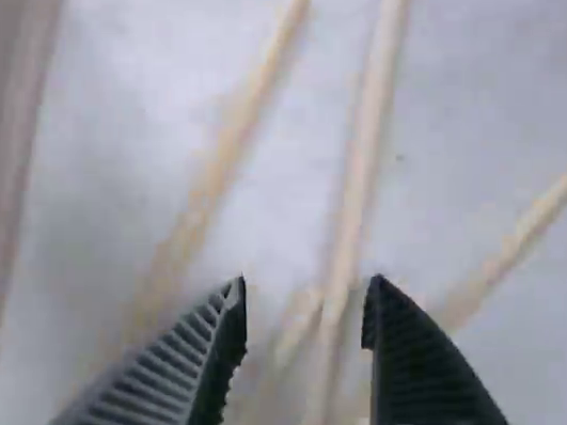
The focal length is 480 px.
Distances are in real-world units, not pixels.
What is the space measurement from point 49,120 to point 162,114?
2.9 cm

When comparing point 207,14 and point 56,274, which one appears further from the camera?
point 56,274

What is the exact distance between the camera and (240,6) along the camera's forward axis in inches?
4.32

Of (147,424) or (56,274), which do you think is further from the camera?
(56,274)

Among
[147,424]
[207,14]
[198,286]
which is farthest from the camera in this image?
[198,286]

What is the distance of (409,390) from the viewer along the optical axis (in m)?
0.089

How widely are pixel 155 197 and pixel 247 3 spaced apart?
0.053 meters

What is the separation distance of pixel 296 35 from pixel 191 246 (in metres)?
0.060

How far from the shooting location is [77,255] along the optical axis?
132 mm

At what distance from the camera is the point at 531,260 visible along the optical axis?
124mm

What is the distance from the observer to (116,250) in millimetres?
131

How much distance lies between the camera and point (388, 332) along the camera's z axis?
10.4cm

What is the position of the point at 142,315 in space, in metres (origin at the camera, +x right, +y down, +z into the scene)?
(-0.040, 0.029, 0.137)

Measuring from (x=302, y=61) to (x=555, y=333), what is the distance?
98 millimetres

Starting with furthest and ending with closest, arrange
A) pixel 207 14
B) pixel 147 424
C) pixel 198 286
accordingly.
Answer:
pixel 198 286, pixel 207 14, pixel 147 424

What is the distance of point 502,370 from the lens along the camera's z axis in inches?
5.31

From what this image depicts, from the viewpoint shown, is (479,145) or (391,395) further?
(479,145)

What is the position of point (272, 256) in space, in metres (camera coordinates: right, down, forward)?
(-0.003, 0.012, 0.129)

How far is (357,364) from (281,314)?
0.026 m

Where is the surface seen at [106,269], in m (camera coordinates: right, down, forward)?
(-0.049, 0.016, 0.133)

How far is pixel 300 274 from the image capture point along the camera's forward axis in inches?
5.15

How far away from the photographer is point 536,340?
0.131 meters
